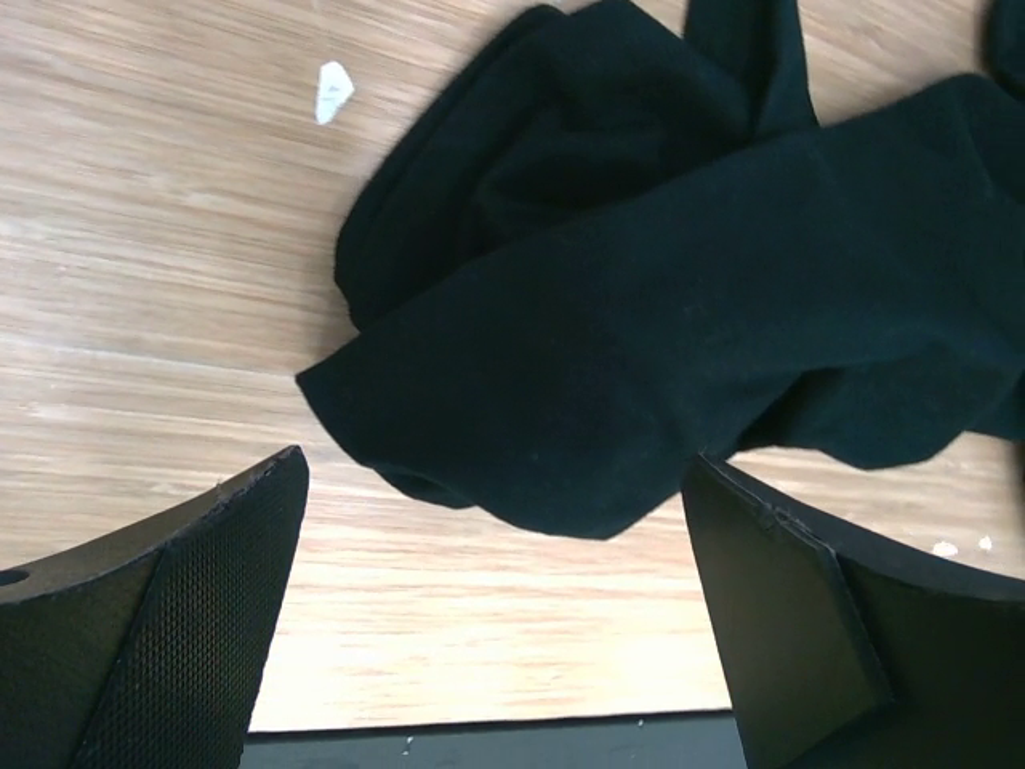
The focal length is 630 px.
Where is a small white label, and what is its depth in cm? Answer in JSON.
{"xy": [337, 87], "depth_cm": 17.3}
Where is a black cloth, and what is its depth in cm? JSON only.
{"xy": [617, 268], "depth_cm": 16.7}
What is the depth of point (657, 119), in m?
0.19
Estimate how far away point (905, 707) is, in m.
0.07
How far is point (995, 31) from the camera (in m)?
0.23
